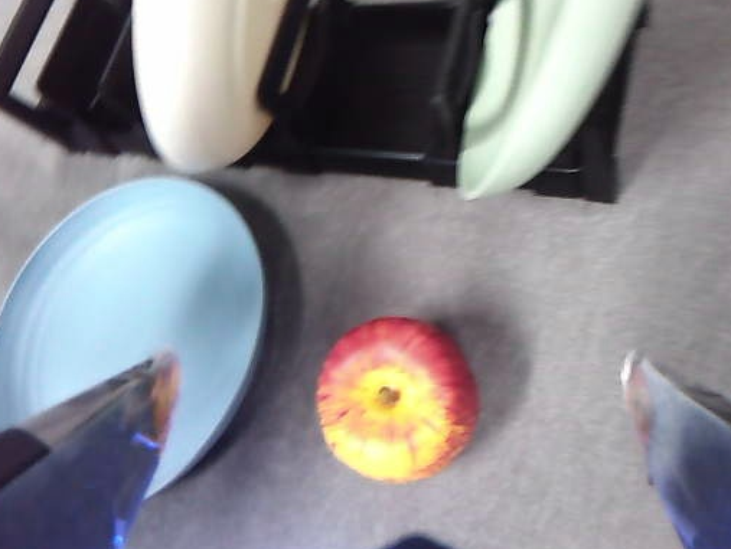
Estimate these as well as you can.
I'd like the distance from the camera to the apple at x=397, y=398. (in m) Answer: I'd estimate 0.272 m.
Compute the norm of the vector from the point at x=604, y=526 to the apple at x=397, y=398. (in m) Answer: Best guess: 0.106 m.
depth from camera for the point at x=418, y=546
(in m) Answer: 0.308 m.
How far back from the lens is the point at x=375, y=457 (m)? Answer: Its depth is about 0.265 m.
